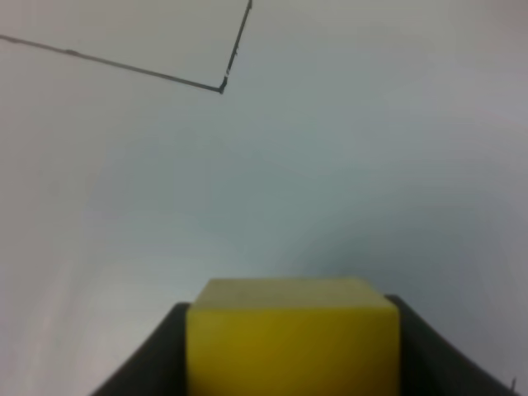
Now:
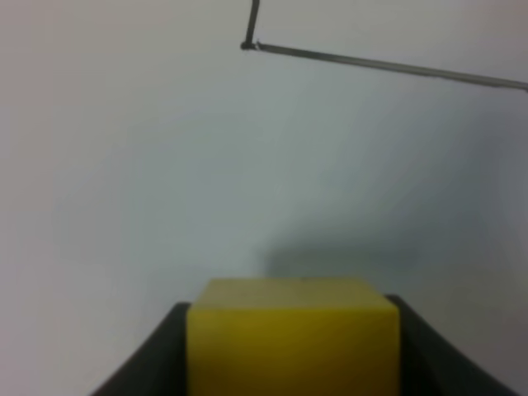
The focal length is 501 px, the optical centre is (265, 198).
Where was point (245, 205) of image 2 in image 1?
out of view
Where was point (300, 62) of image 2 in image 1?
out of view
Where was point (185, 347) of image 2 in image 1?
on the gripper
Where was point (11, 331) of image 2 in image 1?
out of view
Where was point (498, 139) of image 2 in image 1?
out of view
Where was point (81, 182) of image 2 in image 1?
out of view
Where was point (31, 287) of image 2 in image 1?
out of view
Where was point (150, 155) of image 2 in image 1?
out of view
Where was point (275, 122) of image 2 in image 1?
out of view
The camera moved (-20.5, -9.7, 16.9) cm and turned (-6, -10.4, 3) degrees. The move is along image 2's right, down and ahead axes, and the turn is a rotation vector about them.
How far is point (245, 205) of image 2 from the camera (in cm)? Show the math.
In image 1: out of view, so can't triangulate
Estimated depth ≈ 17.5 cm
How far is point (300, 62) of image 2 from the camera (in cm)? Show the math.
In image 1: out of view, so can't triangulate
Estimated depth ≈ 17.4 cm
